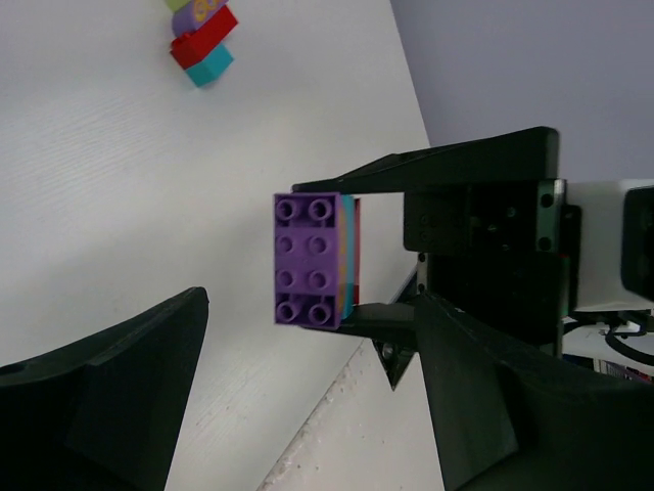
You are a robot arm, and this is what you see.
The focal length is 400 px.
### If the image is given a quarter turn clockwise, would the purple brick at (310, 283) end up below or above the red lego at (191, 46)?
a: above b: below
b

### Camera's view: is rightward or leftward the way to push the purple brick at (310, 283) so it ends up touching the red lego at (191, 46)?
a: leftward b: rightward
a

